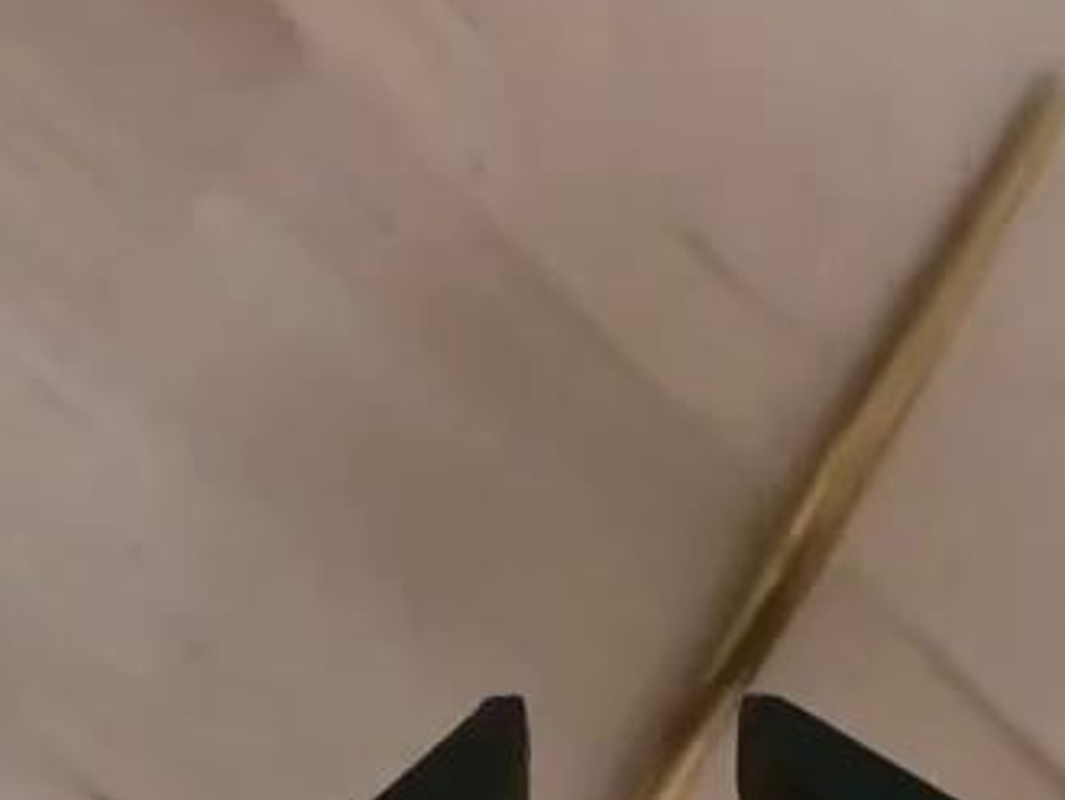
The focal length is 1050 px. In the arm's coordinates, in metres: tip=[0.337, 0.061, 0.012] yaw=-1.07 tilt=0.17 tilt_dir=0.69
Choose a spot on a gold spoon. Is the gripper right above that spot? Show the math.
Gold spoon: pixel (817, 516)
Where the gripper would land: (642, 675)
Error right in the picture ≈ 0.020 m
Error up in the picture ≈ 0.020 m
Picture right, in the arm's axes = (cos(yaw), sin(yaw)) = (cos(-1.07), sin(-1.07)) = (0.480, -0.877)
Picture up, in the arm's axes = (-sin(yaw), cos(yaw)) = (0.877, 0.480)
Move = error right * picture right + error up * picture up = 0.020 * (0.480, -0.877) + 0.020 * (0.877, 0.480) = (0.027, -0.008) m
Target = tip + move = (0.337, 0.061) + (0.027, -0.008) = (0.364, 0.053) m
Length of the move = sqrt(0.027^2 + (-0.008)^2) = 0.028 m
Lined up (within 0.02 m)? 0.028 >= 0.02, so no
